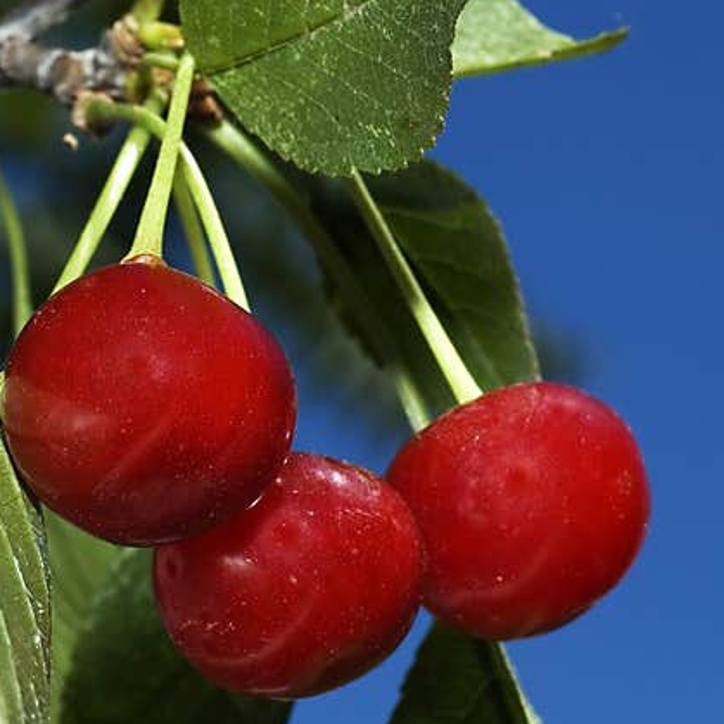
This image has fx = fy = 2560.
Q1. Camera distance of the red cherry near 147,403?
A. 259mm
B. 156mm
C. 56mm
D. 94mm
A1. B. 156mm

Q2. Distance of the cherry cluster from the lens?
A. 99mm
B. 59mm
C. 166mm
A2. C. 166mm

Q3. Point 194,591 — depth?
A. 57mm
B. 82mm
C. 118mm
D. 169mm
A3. D. 169mm

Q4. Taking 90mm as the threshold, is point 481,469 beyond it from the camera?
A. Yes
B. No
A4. A. Yes

